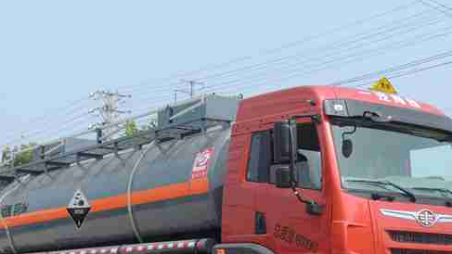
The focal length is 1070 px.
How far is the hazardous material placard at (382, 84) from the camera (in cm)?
1103.4
